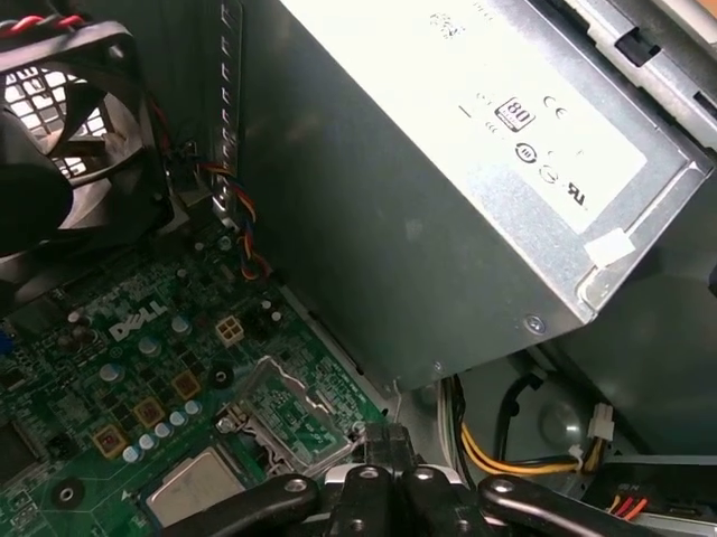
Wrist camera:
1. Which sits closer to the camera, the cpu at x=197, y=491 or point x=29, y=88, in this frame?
Point x=29, y=88.
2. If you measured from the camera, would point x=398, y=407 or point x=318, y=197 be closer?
Point x=318, y=197.
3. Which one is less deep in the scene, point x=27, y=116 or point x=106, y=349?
Point x=27, y=116.
